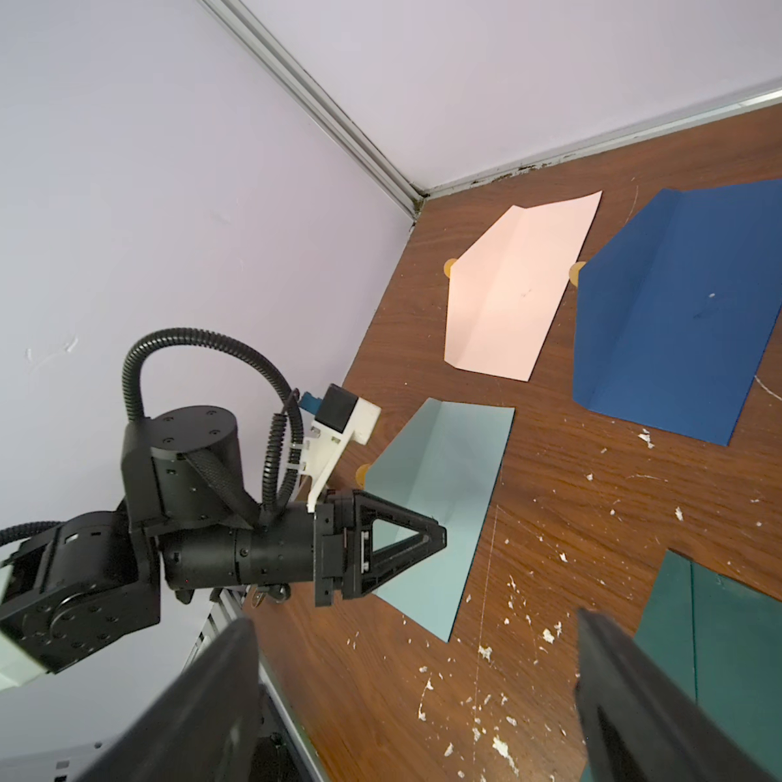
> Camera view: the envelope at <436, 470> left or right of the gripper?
Right, judging by the image.
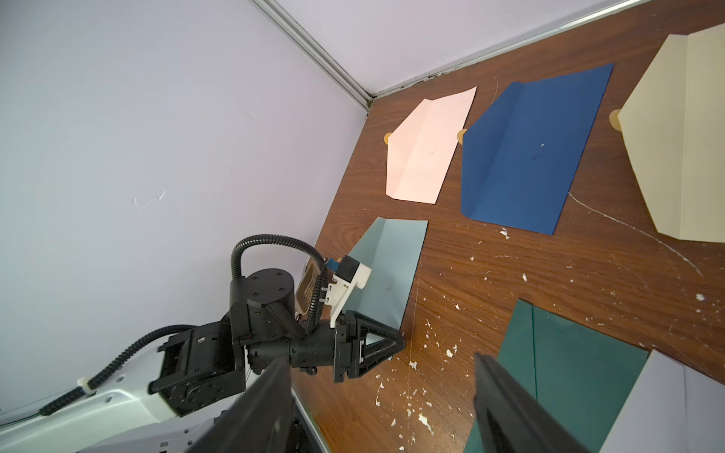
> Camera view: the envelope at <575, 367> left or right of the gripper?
Right, judging by the image.
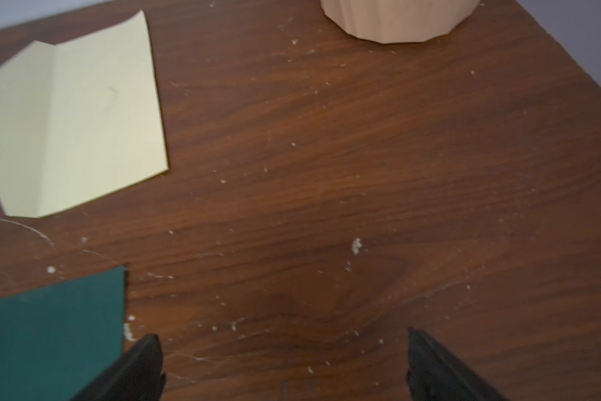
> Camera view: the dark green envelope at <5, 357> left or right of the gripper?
Left, judging by the image.
